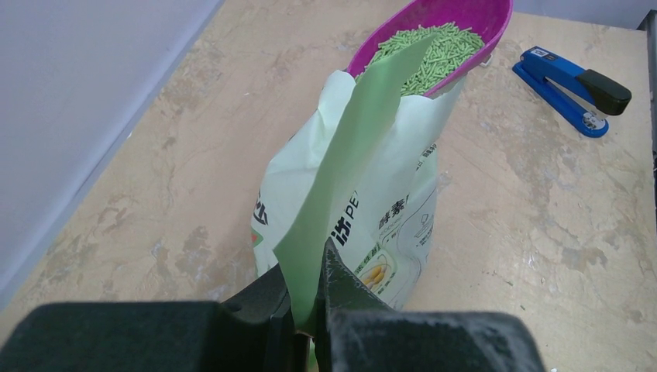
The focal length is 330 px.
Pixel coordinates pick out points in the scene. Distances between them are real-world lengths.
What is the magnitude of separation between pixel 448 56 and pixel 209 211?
0.342 m

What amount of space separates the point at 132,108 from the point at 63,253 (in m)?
0.232

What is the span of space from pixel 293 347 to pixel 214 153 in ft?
1.428

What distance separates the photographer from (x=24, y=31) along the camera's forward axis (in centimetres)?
37.6

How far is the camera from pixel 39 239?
1.437ft

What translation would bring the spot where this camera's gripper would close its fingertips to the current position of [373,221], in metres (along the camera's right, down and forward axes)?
(0.031, -0.006, 0.046)

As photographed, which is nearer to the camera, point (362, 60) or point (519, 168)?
point (362, 60)

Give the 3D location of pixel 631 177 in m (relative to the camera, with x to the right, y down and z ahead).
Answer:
(0.371, -0.014, 0.410)

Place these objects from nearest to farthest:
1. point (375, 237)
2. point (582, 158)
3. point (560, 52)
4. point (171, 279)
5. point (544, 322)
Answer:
point (375, 237) < point (544, 322) < point (171, 279) < point (582, 158) < point (560, 52)

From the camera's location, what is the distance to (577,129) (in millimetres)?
445

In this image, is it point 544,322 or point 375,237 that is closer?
point 375,237

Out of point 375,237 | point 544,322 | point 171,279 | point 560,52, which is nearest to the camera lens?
point 375,237

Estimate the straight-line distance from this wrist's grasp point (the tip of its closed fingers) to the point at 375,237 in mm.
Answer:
60

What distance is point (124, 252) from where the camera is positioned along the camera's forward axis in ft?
1.362

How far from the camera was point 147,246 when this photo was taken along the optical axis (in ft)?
1.364

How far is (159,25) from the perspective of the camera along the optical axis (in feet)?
1.753

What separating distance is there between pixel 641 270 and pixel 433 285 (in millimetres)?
228

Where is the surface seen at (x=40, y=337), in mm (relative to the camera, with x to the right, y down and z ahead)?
(-28, 14, 32)

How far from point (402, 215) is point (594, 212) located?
1.024 ft

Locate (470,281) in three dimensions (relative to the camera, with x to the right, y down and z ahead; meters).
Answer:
(0.153, 0.103, 0.370)

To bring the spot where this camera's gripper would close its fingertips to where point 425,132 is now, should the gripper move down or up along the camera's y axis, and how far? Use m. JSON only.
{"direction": "up", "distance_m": 0.058}

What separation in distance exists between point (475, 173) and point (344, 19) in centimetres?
35.0

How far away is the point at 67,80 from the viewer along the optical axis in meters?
0.430

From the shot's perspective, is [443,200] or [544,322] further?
[443,200]

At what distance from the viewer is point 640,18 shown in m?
0.525

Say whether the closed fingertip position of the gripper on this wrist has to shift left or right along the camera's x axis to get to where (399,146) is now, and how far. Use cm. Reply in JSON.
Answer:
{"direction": "right", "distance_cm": 4.5}

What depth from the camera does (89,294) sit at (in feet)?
1.295
